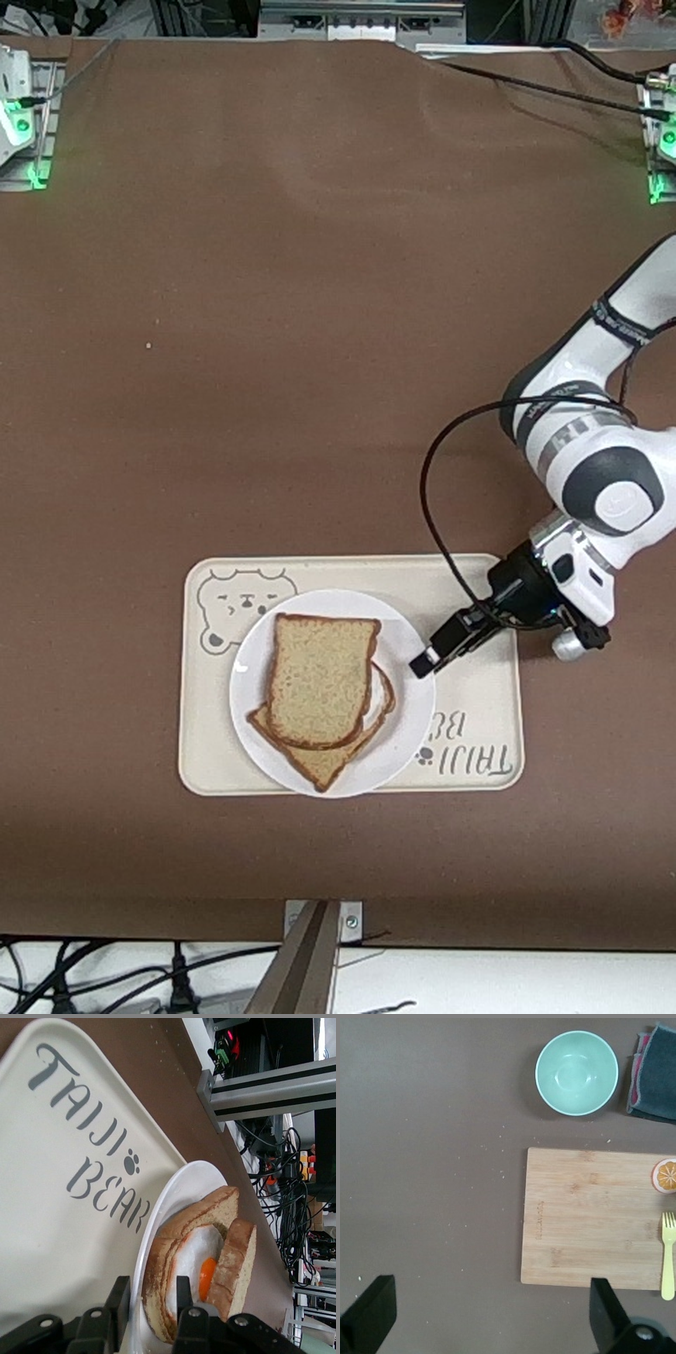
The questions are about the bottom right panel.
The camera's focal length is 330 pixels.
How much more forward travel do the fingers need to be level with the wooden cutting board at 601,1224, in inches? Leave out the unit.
15.0
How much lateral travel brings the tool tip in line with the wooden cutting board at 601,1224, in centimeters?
15.4 to the right
